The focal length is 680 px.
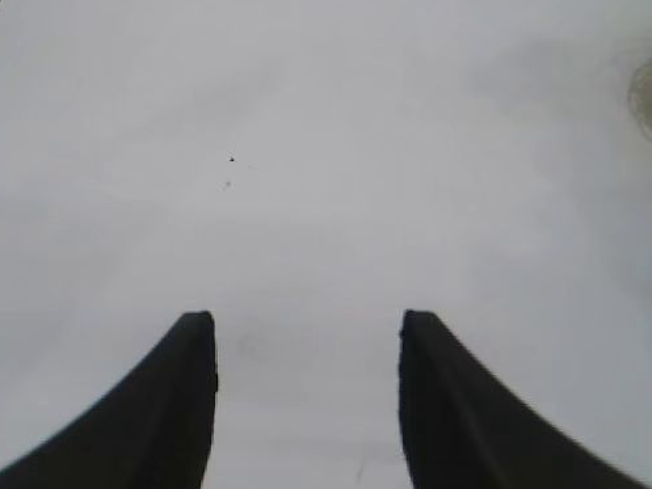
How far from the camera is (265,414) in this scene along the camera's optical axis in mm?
350

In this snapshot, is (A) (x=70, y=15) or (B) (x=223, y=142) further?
(A) (x=70, y=15)

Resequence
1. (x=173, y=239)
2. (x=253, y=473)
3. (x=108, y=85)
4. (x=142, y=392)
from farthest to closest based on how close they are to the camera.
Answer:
(x=108, y=85) > (x=173, y=239) > (x=253, y=473) > (x=142, y=392)

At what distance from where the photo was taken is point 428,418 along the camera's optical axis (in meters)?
0.10

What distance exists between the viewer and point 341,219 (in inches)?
16.33

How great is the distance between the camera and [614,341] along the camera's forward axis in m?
0.38

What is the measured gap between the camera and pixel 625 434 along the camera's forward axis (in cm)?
35.0

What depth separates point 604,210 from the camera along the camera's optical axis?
1.388 ft

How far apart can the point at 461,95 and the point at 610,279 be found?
0.16 m

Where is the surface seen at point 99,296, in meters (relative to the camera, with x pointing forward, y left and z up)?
(0.383, 0.128, -0.030)

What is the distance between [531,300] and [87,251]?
259 millimetres

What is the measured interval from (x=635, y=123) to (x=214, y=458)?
1.136 ft

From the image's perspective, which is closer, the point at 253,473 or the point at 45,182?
the point at 253,473

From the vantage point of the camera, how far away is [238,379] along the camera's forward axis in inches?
14.16

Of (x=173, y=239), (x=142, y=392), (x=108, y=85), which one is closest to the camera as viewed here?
(x=142, y=392)

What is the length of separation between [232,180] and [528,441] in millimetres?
362

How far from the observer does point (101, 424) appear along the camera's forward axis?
8.3 cm

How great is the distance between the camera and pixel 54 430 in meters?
0.34

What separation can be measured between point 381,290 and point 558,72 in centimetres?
22.5

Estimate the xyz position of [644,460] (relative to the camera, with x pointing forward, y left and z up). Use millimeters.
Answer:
(343, -155, -105)

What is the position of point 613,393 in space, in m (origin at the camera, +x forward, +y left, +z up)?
(0.361, -0.148, -0.077)

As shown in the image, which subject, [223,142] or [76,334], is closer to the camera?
[76,334]
